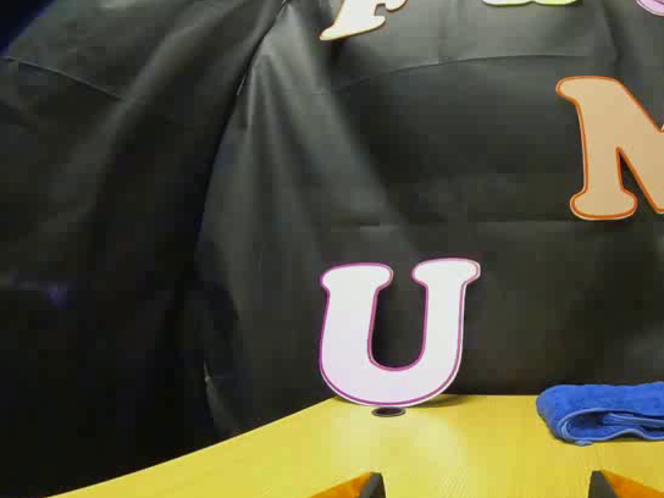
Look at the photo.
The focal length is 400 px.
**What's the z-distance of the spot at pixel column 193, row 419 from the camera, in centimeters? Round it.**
about 67 centimeters

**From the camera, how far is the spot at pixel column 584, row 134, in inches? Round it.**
about 21 inches

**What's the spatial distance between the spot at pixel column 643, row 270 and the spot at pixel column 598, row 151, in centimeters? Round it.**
about 24 centimeters

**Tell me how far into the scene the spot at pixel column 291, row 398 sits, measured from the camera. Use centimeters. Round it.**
about 70 centimeters

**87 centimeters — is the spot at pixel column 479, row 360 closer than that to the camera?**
yes

